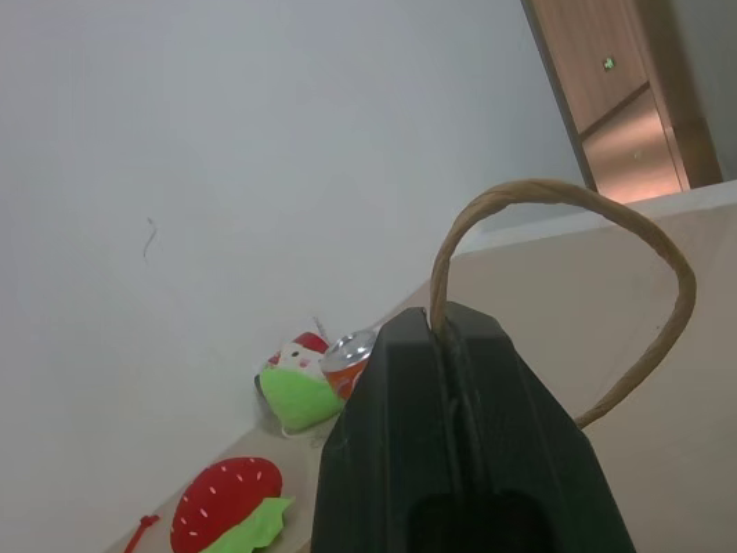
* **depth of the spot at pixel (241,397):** 0.63 m.
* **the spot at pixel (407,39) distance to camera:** 0.90 m.
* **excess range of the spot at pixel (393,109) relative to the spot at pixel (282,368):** 0.28 m.
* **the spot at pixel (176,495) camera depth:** 0.55 m.
